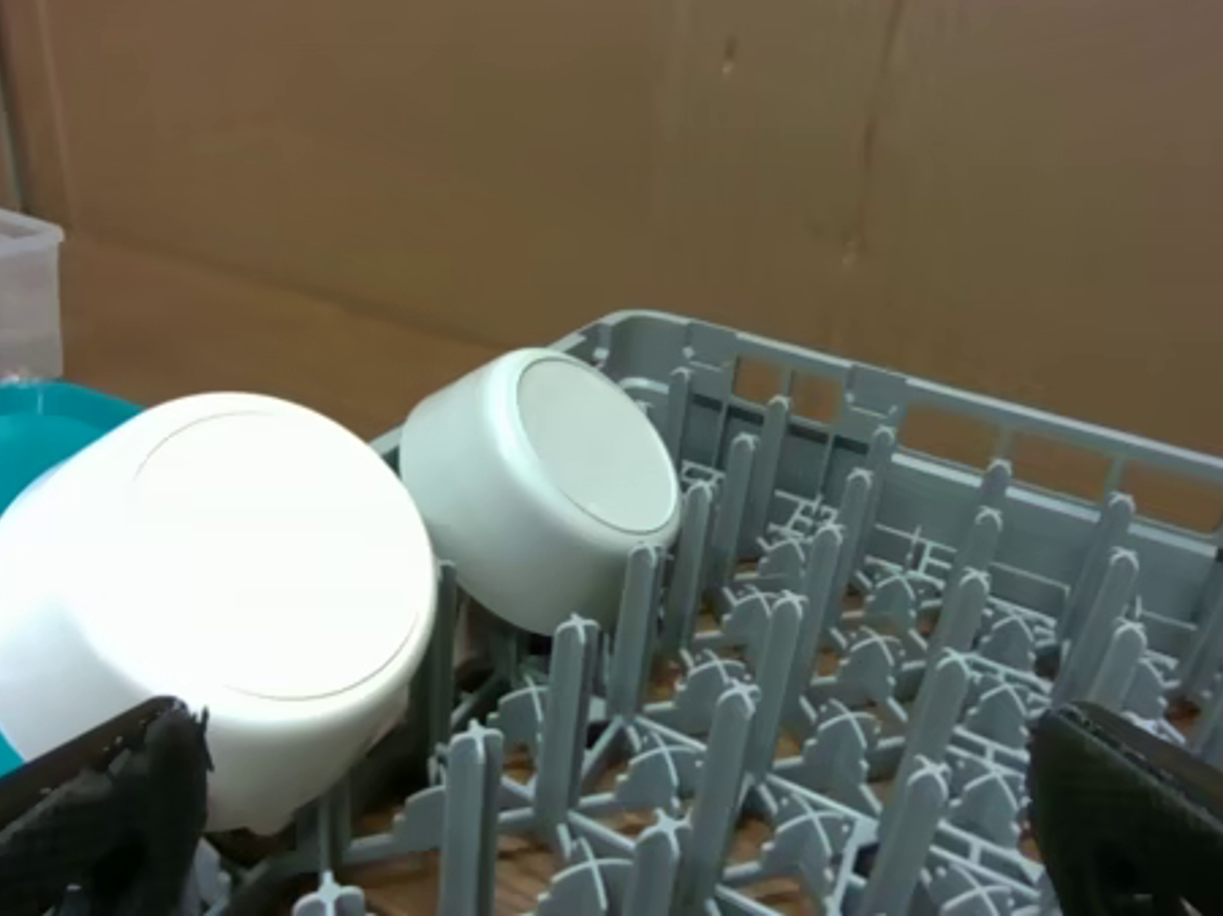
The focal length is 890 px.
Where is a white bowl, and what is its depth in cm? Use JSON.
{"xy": [205, 572], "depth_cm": 22.0}
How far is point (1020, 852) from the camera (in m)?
0.297
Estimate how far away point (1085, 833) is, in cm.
8.4
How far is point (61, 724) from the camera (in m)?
0.191
